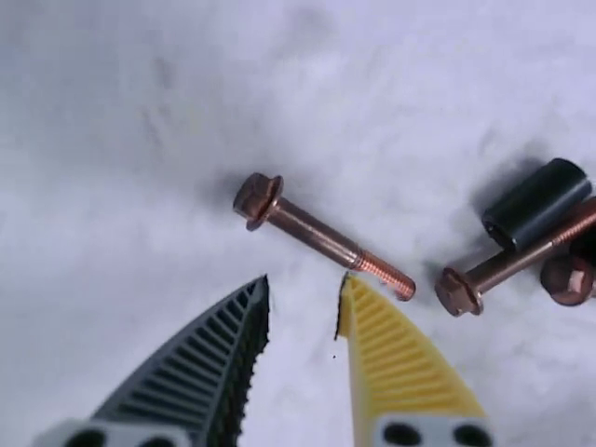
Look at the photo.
What distance separates the copper bolt at [317, 237] from the camera? Report lengths in millimeters. Roughly is fine. Just the number. If it isn't there, say "missing".
146
